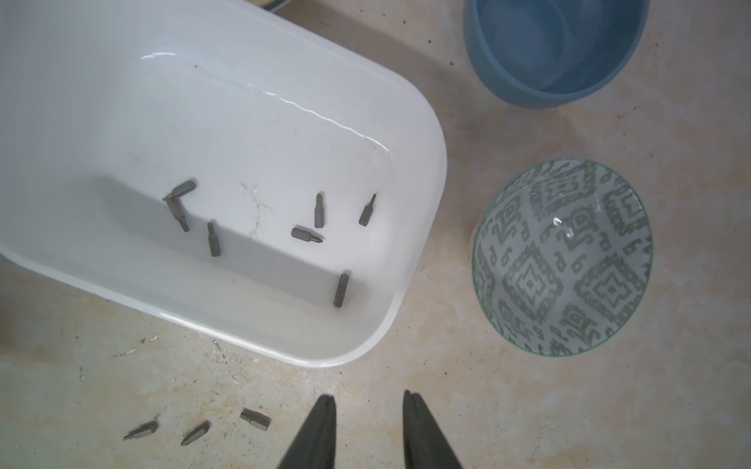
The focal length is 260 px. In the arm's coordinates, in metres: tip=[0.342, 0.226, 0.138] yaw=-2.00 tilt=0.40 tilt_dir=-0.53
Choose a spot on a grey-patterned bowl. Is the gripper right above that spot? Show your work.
Grey-patterned bowl: pixel (561, 251)
Where the gripper would land: (375, 331)
Gap right in the image ≈ 0.150 m
Gap up in the image ≈ 0.041 m
Image right, in the arm's axes = (cos(yaw), sin(yaw)) = (cos(-2.00), sin(-2.00)) = (-0.416, -0.909)
Image up, in the arm's axes = (-sin(yaw), cos(yaw)) = (0.909, -0.416)
Move = gap right × image right + gap up × image up = 0.150 × (-0.416, -0.909) + 0.041 × (0.909, -0.416) = (-0.025, -0.153) m
Goal = tip + move = (0.342, 0.226) + (-0.025, -0.153) = (0.317, 0.073) m
Length of the move = √((-0.025)² + (-0.153)²) = 0.155 m
Lined up (within 0.02 m)? 0.155 ≥ 0.02, so no
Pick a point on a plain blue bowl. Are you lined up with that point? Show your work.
Plain blue bowl: pixel (548, 51)
Where the gripper would land: (375, 331)
Gap right in the image ≈ 0.138 m
Gap up in the image ≈ 0.187 m
Image right, in the arm's axes = (cos(yaw), sin(yaw)) = (cos(-2.00), sin(-2.00)) = (-0.416, -0.909)
Image up, in the arm's axes = (-sin(yaw), cos(yaw)) = (0.909, -0.416)
Move = gap right × image right + gap up × image up = 0.138 × (-0.416, -0.909) + 0.187 × (0.909, -0.416) = (0.113, -0.203) m
Goal = tip + move = (0.342, 0.226) + (0.113, -0.203) = (0.455, 0.023) m
Length of the move = √(0.113² + (-0.203)²) = 0.232 m
Lined up (within 0.02 m)? 0.232 ≥ 0.02, so no
